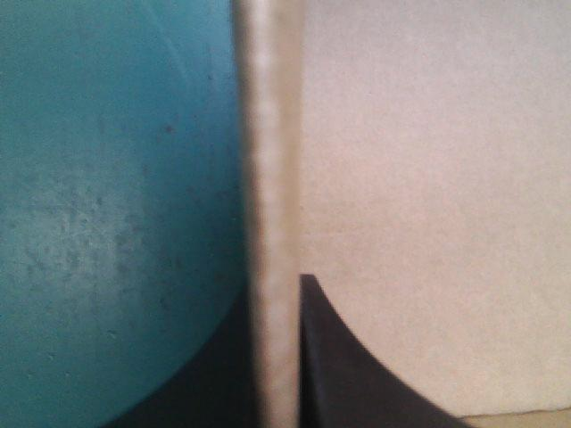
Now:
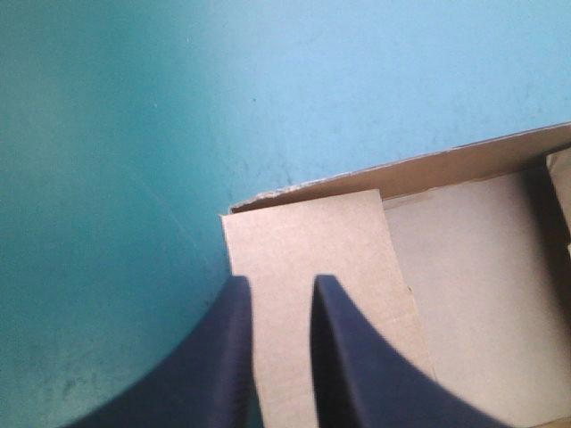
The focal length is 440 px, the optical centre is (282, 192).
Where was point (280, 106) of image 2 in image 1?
out of view
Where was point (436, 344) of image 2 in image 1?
[538, 257]
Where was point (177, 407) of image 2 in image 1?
on the gripper
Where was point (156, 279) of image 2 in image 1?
[76, 72]
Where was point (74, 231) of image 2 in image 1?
out of view
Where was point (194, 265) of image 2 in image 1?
[147, 58]
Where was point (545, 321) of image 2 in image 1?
out of view
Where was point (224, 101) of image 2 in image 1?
out of view
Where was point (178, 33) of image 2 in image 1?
out of view
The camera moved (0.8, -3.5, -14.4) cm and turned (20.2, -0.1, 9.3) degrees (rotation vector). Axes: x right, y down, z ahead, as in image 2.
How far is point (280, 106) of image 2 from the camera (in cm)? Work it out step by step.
Same point in image 1: out of view, so can't triangulate
Depth by eye ≈ 35.2 cm
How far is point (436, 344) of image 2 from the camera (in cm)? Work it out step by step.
Same point in image 1: (538, 257)
Lens distortion: small
Corrected for the turn = (538, 257) rotated by (-20.2, 0.1, -9.3) degrees = (588, 381)
Disparity in x = 588 − 436 = 152 px
Pixels from centre = 588 − 282 = 306 px
Depth = (focal length × move right − pixels from centre × move ahead) / disparity = (440 × 0.8 − 306 × (-14.4)) / 152 = (352 − (-4406.4)) / 152 = 4758.4 / 152 = 31.3 cm
